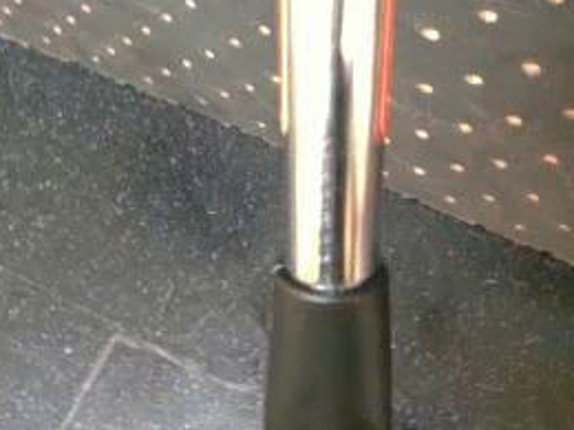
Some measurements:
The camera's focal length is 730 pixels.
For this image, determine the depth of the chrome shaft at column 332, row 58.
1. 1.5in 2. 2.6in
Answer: 2
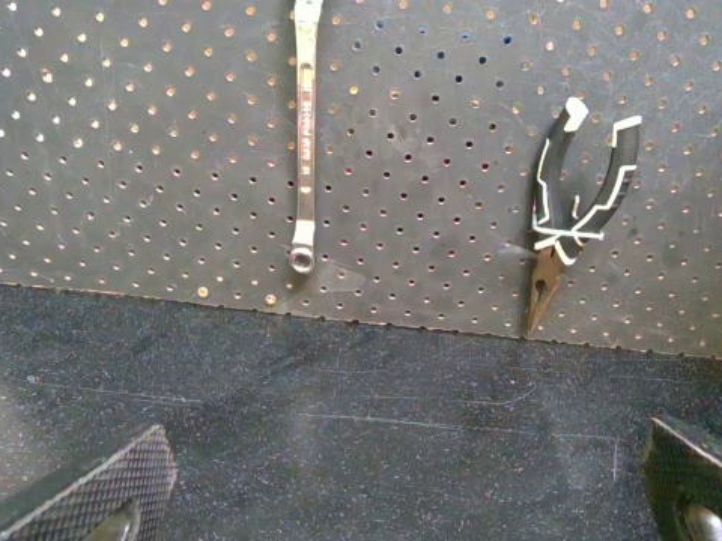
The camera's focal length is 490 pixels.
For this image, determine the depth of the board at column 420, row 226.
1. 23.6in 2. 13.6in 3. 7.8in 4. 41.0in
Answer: 2
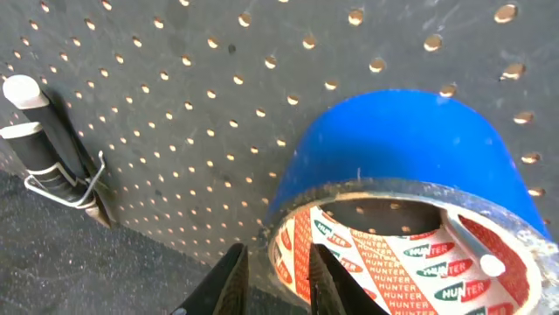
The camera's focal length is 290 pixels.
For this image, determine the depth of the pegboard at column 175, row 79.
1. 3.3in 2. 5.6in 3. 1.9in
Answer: 2
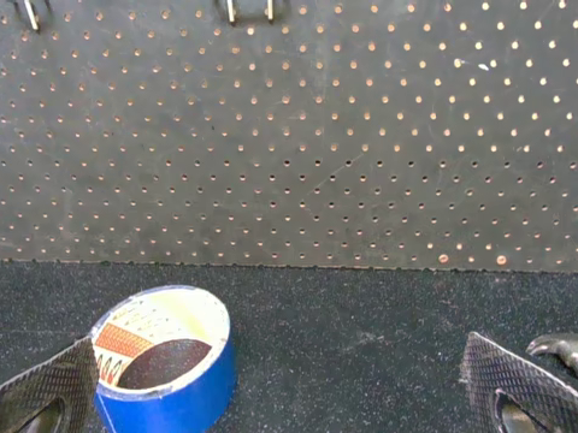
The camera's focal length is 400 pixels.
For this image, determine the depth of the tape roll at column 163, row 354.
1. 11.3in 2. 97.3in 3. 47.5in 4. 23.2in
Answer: 1
